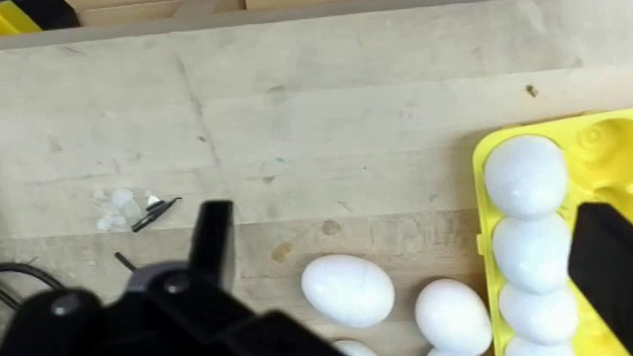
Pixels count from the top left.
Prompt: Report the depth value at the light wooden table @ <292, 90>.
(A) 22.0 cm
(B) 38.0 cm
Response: (B)

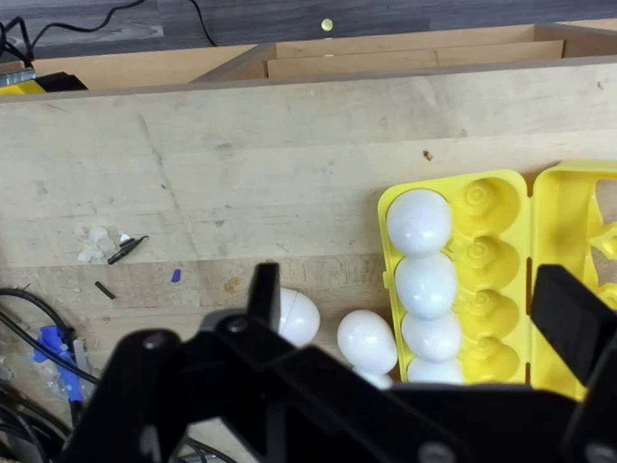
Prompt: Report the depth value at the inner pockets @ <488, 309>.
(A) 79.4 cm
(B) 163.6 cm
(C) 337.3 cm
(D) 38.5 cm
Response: (D)

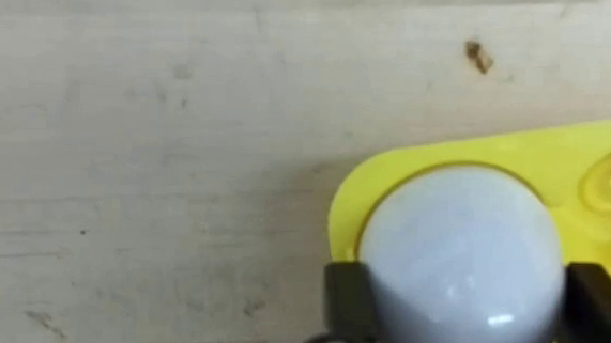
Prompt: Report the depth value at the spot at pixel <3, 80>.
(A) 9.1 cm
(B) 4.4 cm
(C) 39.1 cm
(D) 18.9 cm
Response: (D)

